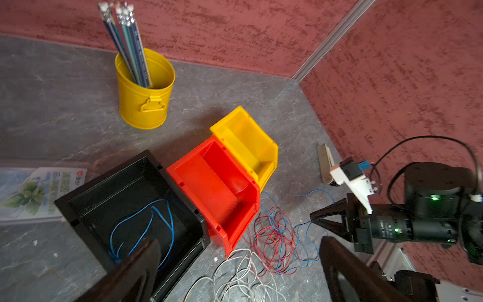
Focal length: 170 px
the black bin seen at (x=109, y=180) horizontal side vs hand:
left
axial distance tip to the black bin seen at (x=109, y=180) (millimetres):
131
